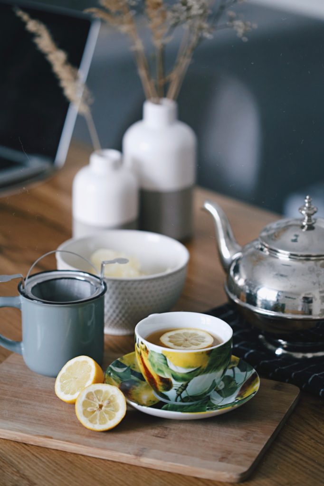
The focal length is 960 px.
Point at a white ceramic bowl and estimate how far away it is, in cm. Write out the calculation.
Location: (138, 288)
Endpoints: (58, 248), (181, 290)
Size in pixels = √((181 - 58)² + (290 - 248)²) = 130 px
Actual size ≈ 14.9 cm
Distance from the camera = focal length × actual size / size in pixels = 960 × 14.9 / 130 = 110.0 cm
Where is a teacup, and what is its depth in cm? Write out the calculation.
Location: (182, 363)
Endpoints: (136, 353), (229, 360)
Size in pixels = √((229 - 136)² + (360 - 353)²) = 93 px
Actual size ≈ 8.9 cm
Distance from the camera = focal length × actual size / size in pixels = 960 × 8.9 / 93 = 91.9 cm
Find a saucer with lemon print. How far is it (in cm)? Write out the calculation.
Location: (205, 408)
Endpoints: (106, 382), (255, 394)
Size in pixels = √((255 - 106)² + (394 - 382)²) = 149 px
Actual size ≈ 14.7 cm
Distance from the camera = focal length × actual size / size in pixels = 960 × 14.7 / 149 = 94.7 cm
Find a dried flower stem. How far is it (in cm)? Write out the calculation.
Location: (61, 70)
Endpoints: (16, 7), (100, 148)
Size in pixels = √((100 - 16)² + (148 - 7)²) = 164 px
Actual size ≈ 22.4 cm
Distance from the camera = focal length × actual size / size in pixels = 960 × 22.4 / 164 = 131.1 cm
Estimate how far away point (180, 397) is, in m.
0.918
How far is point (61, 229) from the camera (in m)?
1.414
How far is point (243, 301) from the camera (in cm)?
102.6
